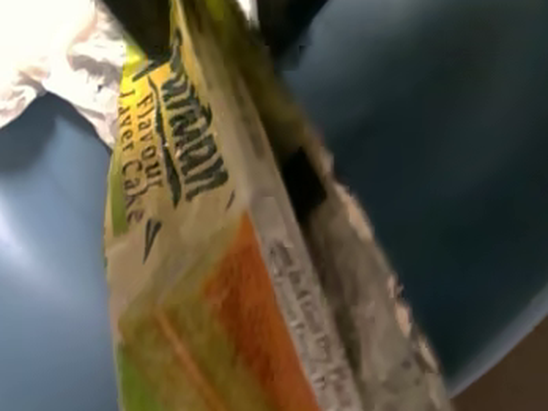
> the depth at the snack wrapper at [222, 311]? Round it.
7 centimeters
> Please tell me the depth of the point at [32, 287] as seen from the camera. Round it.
13 centimeters
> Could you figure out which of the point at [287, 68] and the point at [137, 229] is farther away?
the point at [287, 68]
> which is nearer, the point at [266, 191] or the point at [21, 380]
the point at [266, 191]
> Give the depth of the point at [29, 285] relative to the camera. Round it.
13 centimeters
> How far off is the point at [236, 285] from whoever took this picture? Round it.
7 centimeters
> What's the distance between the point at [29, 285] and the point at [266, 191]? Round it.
9 centimeters
